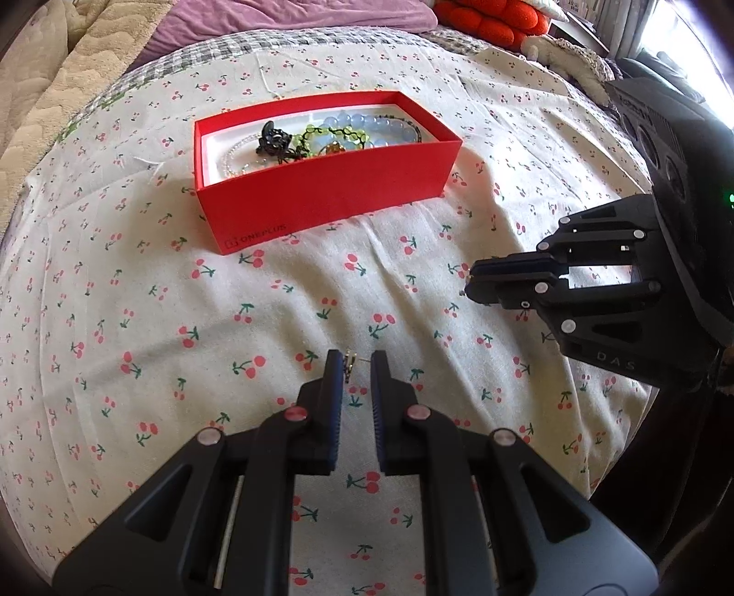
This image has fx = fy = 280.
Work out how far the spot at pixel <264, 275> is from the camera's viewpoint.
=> 16.8cm.
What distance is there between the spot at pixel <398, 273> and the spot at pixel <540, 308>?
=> 9.1cm.
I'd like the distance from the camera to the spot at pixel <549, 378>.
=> 14.3cm.
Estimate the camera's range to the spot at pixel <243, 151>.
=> 17.0cm.
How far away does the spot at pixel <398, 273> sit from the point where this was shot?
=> 17.9cm.
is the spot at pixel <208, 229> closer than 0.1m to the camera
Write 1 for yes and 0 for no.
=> 0
